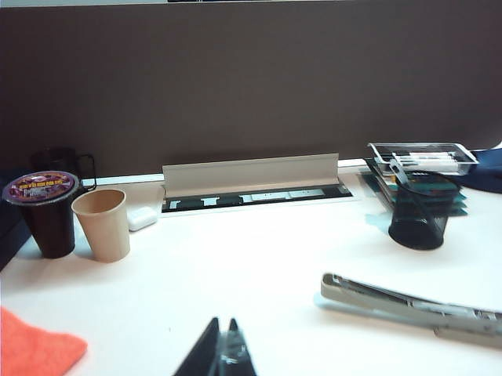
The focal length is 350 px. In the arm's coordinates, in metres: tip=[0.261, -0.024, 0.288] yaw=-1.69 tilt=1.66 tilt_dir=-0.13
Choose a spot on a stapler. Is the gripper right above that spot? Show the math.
Stapler: at (408, 304)
Spot straight below the gripper: below the image
Error right in the image ≈ 0.170 m
Error up in the image ≈ 0.255 m
Image right, in the arm's axes = (cos(yaw), sin(yaw)) = (cos(-1.69), sin(-1.69)) = (-0.119, -0.993)
Image up, in the arm's axes = (-sin(yaw), cos(yaw)) = (0.993, -0.119)
Move = error right · image right + error up · image up = 0.170 · (-0.119, -0.993) + 0.255 · (0.993, -0.119) = (0.233, -0.199) m
Target = tip + move = (0.261, -0.024) + (0.233, -0.199) = (0.494, -0.223) m
Distance to move = √(0.233² + (-0.199)²) = 0.306 m
Lined up (within 0.02 m)? 0.306 ≥ 0.02, so no
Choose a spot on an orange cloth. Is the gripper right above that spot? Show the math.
Orange cloth: at (35, 348)
Spot straight below the gripper: below the image
Error right in the image ≈ -0.243 m
Error up in the image ≈ 0.210 m
Image right, in the arm's axes = (cos(yaw), sin(yaw)) = (cos(-1.69), sin(-1.69)) = (-0.119, -0.993)
Image up, in the arm's axes = (-sin(yaw), cos(yaw)) = (0.993, -0.119)
Move = error right · image right + error up · image up = -0.243 · (-0.119, -0.993) + 0.210 · (0.993, -0.119) = (0.237, 0.216) m
Target = tip + move = (0.261, -0.024) + (0.237, 0.216) = (0.498, 0.192) m
Distance to move = √(0.237² + 0.216²) = 0.321 m
Lined up (within 0.02 m)? 0.321 ≥ 0.02, so no
